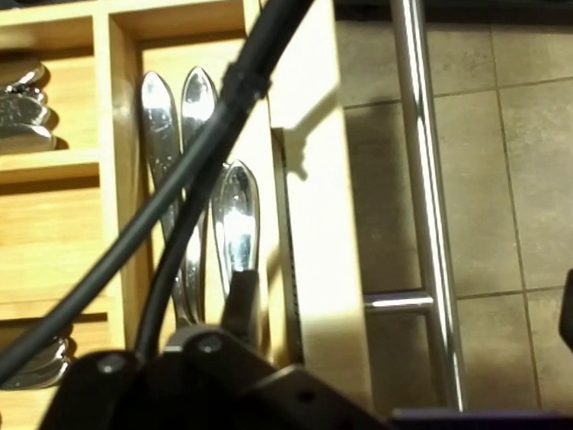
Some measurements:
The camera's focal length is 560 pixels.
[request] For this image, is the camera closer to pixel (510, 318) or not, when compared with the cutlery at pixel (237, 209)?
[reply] No
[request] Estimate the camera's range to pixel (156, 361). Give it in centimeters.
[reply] 11.7 cm
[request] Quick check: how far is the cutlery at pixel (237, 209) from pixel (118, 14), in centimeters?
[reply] 9.6 cm
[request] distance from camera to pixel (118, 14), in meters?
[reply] 0.237 m
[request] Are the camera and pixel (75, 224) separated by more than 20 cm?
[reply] Yes
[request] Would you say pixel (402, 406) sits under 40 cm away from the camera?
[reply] No
